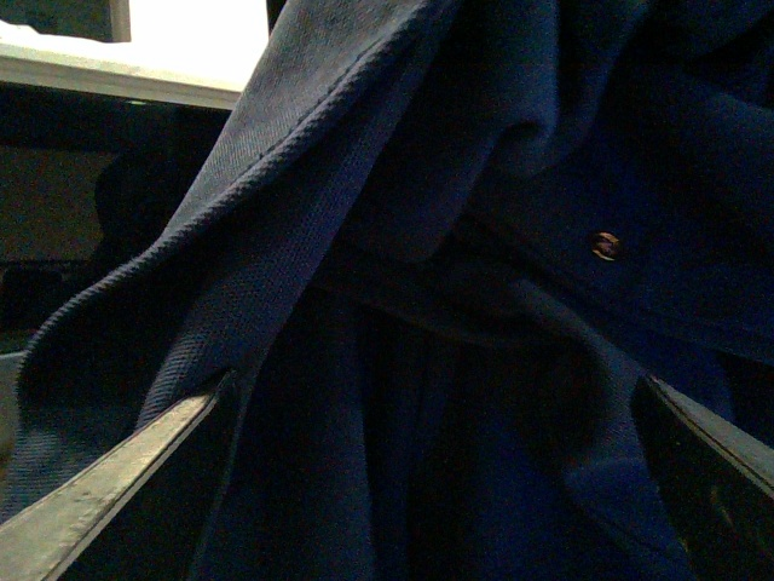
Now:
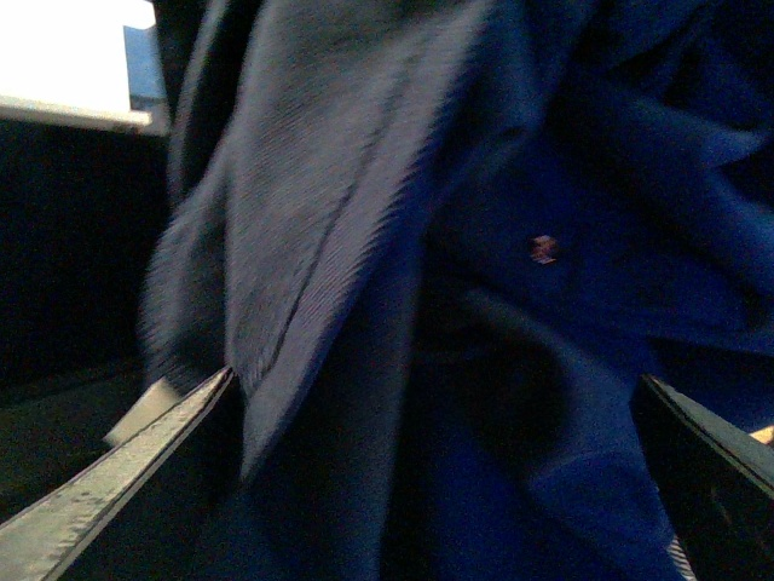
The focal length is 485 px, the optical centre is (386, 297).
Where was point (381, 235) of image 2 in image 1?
moved
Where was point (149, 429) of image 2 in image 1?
on the gripper
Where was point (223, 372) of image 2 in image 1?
on the gripper
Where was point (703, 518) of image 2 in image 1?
on the gripper
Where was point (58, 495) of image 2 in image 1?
on the gripper
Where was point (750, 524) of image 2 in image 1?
on the gripper
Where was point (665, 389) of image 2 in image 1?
on the gripper
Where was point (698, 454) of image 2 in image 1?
on the gripper
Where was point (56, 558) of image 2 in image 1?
on the gripper
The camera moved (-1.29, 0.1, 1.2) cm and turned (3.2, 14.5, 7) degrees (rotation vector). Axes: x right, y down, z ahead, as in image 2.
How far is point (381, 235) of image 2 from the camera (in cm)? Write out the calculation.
Match in image 1: it moved, so can't triangulate
Estimated depth ≈ 7.0 cm
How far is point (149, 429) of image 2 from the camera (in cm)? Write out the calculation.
Match in image 1: it moves with the camera, so can't triangulate
Estimated depth ≈ 7.6 cm
